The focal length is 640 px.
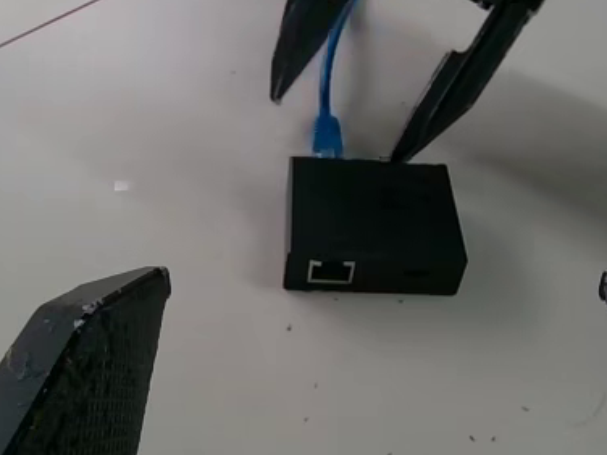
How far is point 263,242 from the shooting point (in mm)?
213

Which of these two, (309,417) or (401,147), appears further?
(401,147)

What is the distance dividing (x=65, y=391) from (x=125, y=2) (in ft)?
0.93

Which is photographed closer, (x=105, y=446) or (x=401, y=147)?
(x=105, y=446)

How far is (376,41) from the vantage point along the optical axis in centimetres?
29.5

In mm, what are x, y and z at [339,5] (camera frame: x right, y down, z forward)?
(14, -82, 235)

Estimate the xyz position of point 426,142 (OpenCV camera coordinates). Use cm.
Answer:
(4.4, -3.0, 22.5)

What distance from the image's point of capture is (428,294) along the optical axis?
201mm

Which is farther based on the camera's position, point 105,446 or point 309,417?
point 309,417

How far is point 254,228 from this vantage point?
217mm

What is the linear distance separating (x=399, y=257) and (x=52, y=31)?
0.659 ft

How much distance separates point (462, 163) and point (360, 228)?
6.4 cm

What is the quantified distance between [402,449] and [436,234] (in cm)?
6.7

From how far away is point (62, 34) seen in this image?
0.29 m

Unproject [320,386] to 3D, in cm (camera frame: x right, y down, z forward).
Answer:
(0.5, 4.4, 17.6)

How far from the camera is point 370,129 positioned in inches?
9.97

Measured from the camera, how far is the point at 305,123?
10.02 inches

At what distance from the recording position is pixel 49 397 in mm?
64

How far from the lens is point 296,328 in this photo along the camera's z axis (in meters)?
0.19

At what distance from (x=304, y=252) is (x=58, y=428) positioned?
0.421 feet

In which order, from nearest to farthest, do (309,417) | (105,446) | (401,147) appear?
(105,446)
(309,417)
(401,147)

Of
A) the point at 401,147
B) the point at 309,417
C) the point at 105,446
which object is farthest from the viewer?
the point at 401,147
